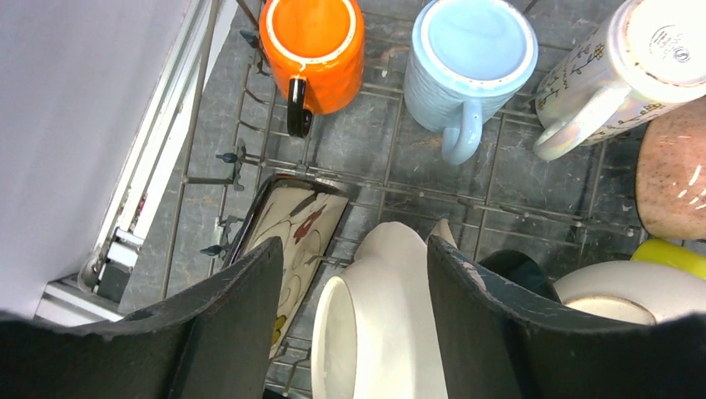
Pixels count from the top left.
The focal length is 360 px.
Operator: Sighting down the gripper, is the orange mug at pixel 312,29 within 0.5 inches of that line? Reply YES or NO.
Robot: NO
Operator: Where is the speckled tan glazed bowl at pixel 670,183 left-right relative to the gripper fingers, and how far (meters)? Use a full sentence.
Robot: To be in line with the speckled tan glazed bowl at pixel 670,183, the fingertips should slide 0.256 meters to the right.
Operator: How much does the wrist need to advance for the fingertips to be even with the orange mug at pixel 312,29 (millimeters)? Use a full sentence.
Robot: Depth-wise, along the approach, the orange mug at pixel 312,29 lies in front of the fingers by 201 millimeters.
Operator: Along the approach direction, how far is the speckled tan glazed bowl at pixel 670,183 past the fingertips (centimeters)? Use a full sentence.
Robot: Along the tool axis, the speckled tan glazed bowl at pixel 670,183 sits beyond the tool tip by 11.2 centimeters.
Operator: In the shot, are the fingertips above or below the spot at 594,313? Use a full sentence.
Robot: In the shot, the fingertips are above the spot at 594,313.
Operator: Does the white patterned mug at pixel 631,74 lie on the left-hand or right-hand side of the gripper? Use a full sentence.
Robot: The white patterned mug at pixel 631,74 lies to the gripper's right.
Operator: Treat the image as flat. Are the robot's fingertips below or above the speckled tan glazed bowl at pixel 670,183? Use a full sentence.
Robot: The robot's fingertips appear below the speckled tan glazed bowl at pixel 670,183 in the image.
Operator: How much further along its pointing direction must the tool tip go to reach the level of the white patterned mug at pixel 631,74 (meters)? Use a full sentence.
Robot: Along where the gripper points, the separation between its tips and the white patterned mug at pixel 631,74 is 0.144 meters.
